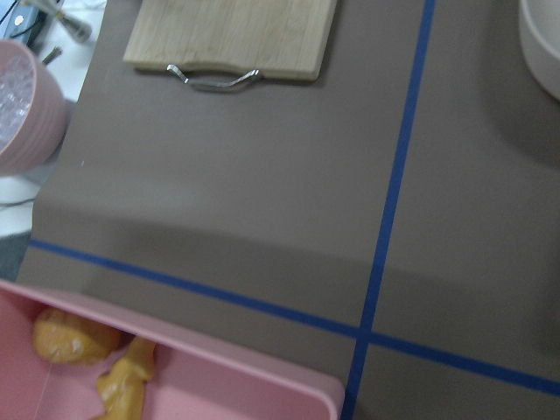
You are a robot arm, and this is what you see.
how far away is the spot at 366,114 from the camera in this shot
15.3 in.
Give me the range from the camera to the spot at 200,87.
17.9 in.
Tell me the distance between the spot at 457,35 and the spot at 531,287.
9.2 in.
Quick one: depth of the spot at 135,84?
19.1 in.
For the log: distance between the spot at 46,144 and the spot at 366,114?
16.3 in.
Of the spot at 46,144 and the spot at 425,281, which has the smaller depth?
The spot at 425,281.
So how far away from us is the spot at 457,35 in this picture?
14.9 in.
